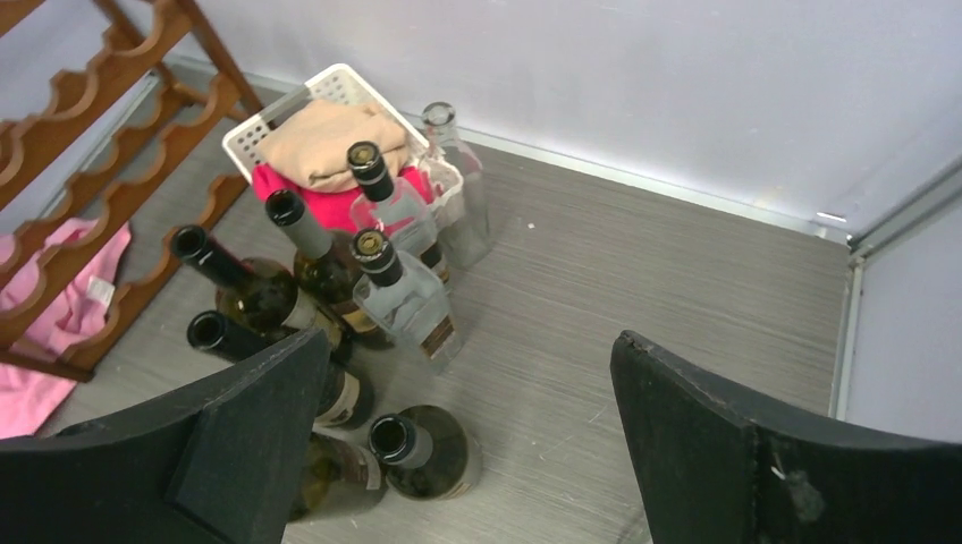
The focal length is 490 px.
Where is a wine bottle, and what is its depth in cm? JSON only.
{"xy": [398, 291], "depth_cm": 41.0}
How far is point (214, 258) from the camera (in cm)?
37.2
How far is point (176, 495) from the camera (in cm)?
7.5
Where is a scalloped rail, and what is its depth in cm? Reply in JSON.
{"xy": [65, 260], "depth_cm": 54.5}
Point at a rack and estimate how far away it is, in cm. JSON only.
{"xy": [41, 135], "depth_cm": 47.1}
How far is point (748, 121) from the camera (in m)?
0.555
